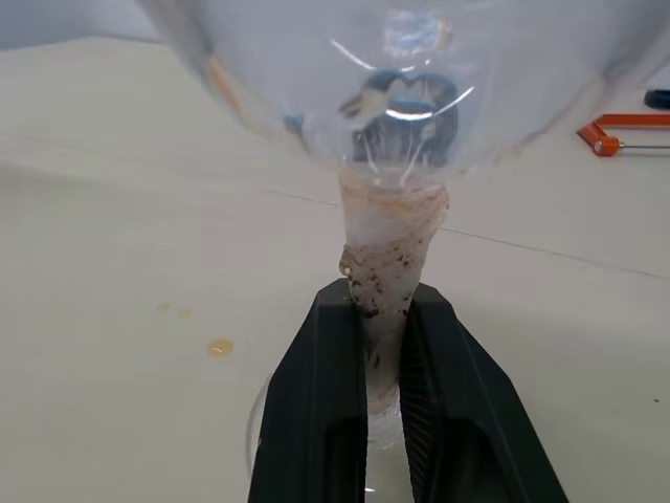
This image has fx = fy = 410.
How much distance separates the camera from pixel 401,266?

About 0.07 m from the camera.

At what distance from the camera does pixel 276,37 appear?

It's roughly 0.09 m from the lens.

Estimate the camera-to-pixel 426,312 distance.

Maybe 0.08 m.

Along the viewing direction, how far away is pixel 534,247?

The camera is 0.22 m from pixel 534,247.

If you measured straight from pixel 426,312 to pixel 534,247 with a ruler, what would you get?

roughly 0.17 m

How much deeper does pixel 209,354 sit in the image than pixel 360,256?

My estimate is 0.08 m.

